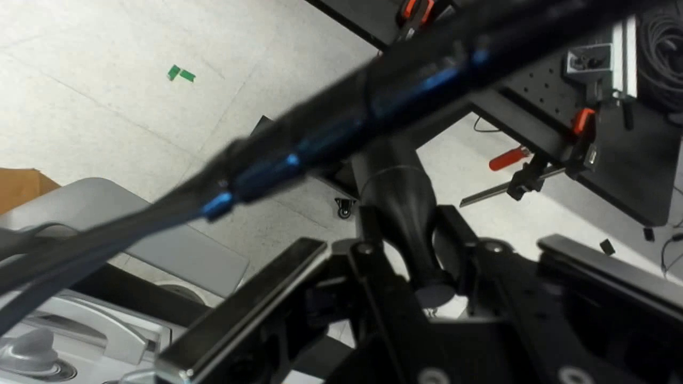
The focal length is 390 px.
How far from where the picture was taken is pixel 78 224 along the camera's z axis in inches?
16.83

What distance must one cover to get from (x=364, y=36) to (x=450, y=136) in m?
1.025

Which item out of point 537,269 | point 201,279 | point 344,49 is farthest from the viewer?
point 344,49

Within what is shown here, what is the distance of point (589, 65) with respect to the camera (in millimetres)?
521

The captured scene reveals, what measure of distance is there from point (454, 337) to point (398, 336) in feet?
0.056

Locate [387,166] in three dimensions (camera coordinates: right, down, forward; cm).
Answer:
(2.1, -1.2, 17.5)

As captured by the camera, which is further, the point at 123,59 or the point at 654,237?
the point at 654,237

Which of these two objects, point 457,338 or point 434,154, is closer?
point 457,338

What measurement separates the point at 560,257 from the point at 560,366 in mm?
56

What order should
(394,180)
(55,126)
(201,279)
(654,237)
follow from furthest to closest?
(654,237)
(55,126)
(201,279)
(394,180)

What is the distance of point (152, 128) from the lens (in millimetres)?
1098

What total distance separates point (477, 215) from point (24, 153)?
4.445 feet

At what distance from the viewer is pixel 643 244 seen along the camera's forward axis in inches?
61.29

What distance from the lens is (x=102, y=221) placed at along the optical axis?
0.436 m

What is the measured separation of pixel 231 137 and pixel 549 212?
1172 mm

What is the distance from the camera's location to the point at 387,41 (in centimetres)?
46.1

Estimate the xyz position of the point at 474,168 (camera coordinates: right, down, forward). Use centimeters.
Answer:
(48.6, -8.7, 142.5)

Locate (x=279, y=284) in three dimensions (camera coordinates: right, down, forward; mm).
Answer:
(-17, 25, 107)

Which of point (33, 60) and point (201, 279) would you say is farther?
point (33, 60)

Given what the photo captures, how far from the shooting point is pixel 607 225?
1527 millimetres

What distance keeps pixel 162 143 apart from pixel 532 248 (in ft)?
4.181

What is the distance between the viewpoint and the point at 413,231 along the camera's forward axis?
0.152m

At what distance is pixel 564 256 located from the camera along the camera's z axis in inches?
4.71
